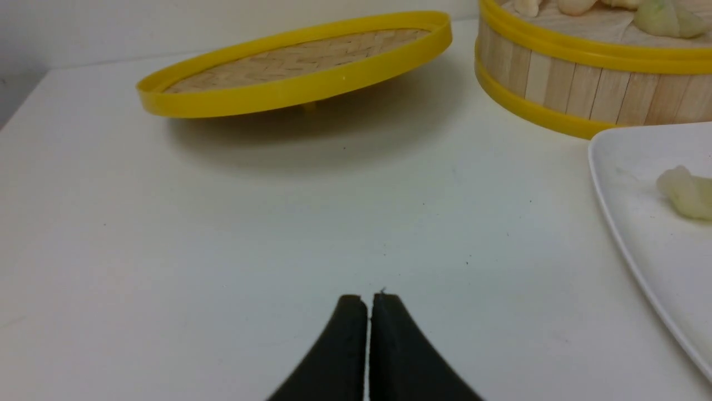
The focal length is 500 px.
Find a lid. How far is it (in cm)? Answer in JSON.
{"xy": [295, 62], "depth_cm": 47.7}
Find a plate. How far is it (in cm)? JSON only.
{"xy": [639, 239], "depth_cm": 28.8}
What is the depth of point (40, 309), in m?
0.293
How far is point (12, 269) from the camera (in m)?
0.320
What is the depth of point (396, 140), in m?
0.395
